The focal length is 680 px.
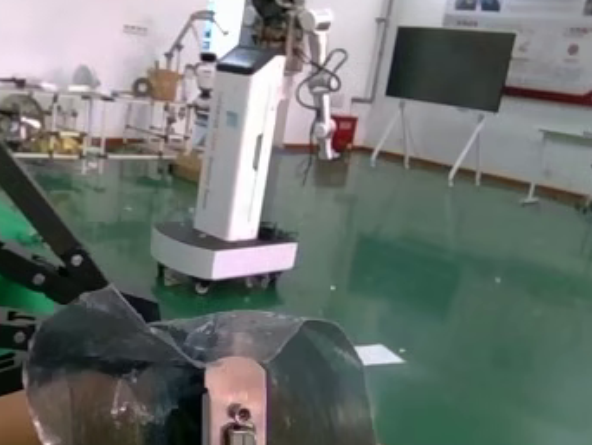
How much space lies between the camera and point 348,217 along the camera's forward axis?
5.435 metres

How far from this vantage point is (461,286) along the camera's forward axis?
4.114 m

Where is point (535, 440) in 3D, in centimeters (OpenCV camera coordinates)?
(82.7, 76.3, 246.3)

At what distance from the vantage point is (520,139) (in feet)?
23.471

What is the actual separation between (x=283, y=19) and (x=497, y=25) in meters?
4.583

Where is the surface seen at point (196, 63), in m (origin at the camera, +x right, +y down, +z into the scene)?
(-1.080, -1.713, 7.321)

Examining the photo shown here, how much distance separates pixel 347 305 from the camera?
348.2 cm

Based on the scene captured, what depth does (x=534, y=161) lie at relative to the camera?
7077mm

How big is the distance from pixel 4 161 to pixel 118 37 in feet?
23.108

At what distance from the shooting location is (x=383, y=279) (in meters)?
4.029

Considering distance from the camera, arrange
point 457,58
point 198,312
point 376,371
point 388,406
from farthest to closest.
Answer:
point 457,58 > point 198,312 > point 376,371 > point 388,406

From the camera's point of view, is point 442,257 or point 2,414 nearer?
point 2,414

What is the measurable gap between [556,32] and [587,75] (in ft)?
1.749

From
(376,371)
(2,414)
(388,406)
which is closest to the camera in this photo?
(2,414)

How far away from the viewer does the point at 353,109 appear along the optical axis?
26.589ft

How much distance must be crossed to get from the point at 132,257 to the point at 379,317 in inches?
54.95

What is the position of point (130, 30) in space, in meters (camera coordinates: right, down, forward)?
(-1.696, -1.972, 6.881)

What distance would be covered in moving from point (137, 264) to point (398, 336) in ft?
4.691

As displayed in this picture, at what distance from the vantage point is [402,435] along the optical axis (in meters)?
2.313

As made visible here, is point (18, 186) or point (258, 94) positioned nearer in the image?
point (18, 186)

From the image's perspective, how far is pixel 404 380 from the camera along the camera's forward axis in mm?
2750

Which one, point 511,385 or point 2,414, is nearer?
point 2,414

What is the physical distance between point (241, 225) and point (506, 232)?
2.918 metres
